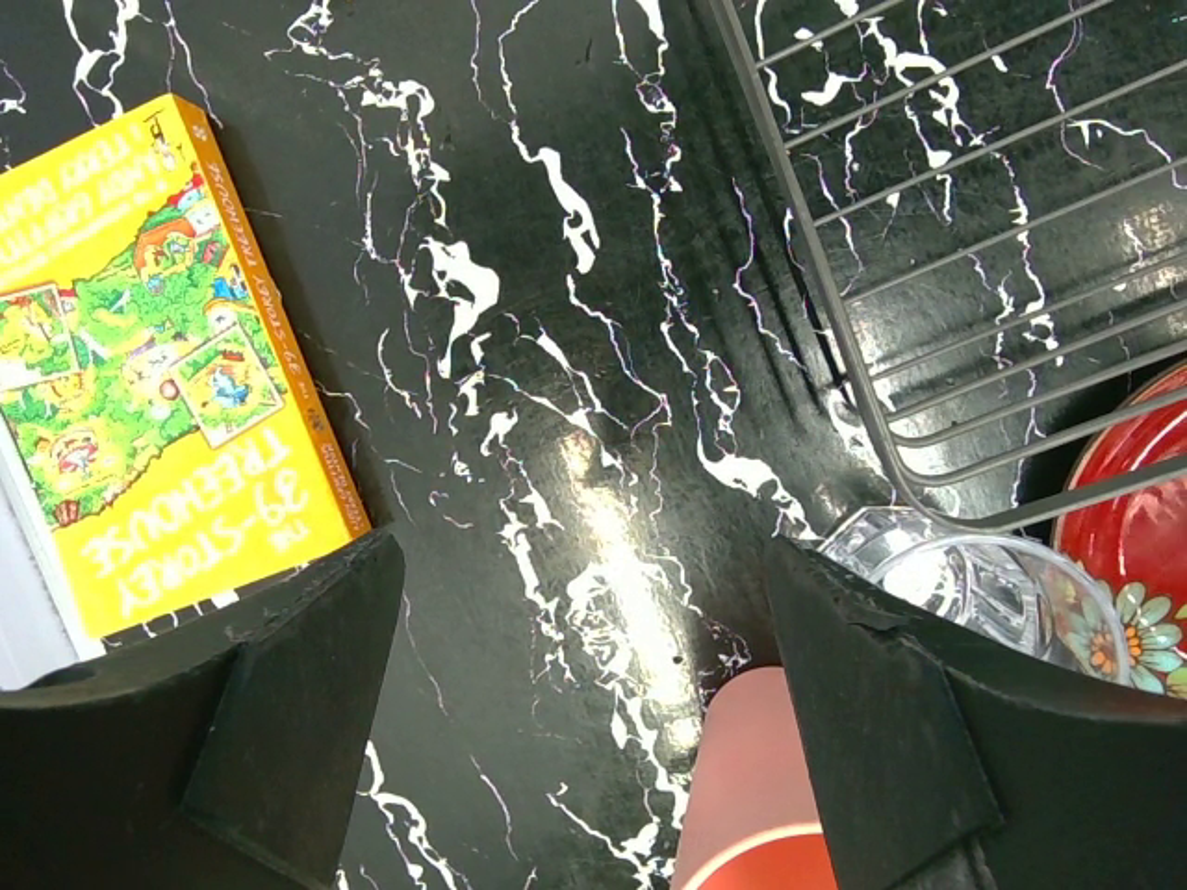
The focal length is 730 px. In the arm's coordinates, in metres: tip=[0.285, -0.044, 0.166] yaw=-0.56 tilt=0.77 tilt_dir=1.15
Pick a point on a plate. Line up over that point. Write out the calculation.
Plate: pixel (1126, 538)
Spot straight below the gripper: (641, 459)
Gap right in the picture ≈ 0.187 m
Gap up in the picture ≈ -0.025 m
Picture right, in the arm's axes = (cos(yaw), sin(yaw)) = (cos(-0.56), sin(-0.56)) = (0.847, -0.531)
Picture up, in the arm's axes = (-sin(yaw), cos(yaw)) = (0.531, 0.847)
Move = gap right × picture right + gap up × picture up = 0.187 × (0.847, -0.531) + (-0.025) × (0.531, 0.847) = (0.145, -0.120) m
Goal = tip + move = (0.285, -0.044) + (0.145, -0.120) = (0.430, -0.164) m
Length of the move = √(0.145² + (-0.120)²) = 0.188 m
Lined up to begin with (within 0.02 m)? 0.188 ≥ 0.02, so no
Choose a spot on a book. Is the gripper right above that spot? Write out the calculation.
Book: pixel (175, 471)
Spot straight below the gripper: (641, 459)
Gap right in the picture ≈ -0.199 m
Gap up in the picture ≈ -0.009 m
Picture right, in the arm's axes = (cos(yaw), sin(yaw)) = (cos(-0.56), sin(-0.56)) = (0.847, -0.531)
Picture up, in the arm's axes = (-sin(yaw), cos(yaw)) = (0.531, 0.847)
Move = gap right × picture right + gap up × picture up = -0.199 × (0.847, -0.531) + (-0.009) × (0.531, 0.847) = (-0.173, 0.098) m
Goal = tip + move = (0.285, -0.044) + (-0.173, 0.098) = (0.112, 0.054) m
Length of the move = √((-0.173)² + 0.098²) = 0.199 m
Lined up (within 0.02 m)? 0.199 ≥ 0.02, so no
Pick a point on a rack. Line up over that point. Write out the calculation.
Rack: pixel (933, 403)
Spot straight below the gripper: (641, 459)
Gap right in the picture ≈ 0.114 m
Gap up in the picture ≈ 0.025 m
Picture right, in the arm's axes = (cos(yaw), sin(yaw)) = (cos(-0.56), sin(-0.56)) = (0.847, -0.531)
Picture up, in the arm's axes = (-sin(yaw), cos(yaw)) = (0.531, 0.847)
Move = gap right × picture right + gap up × picture up = 0.114 × (0.847, -0.531) + 0.025 × (0.531, 0.847) = (0.110, -0.039) m
Goal = tip + move = (0.285, -0.044) + (0.110, -0.039) = (0.395, -0.083) m
Length of the move = √(0.110² + (-0.039)²) = 0.117 m
Lined up to begin with (within 0.02 m)? 0.117 ≥ 0.02, so no
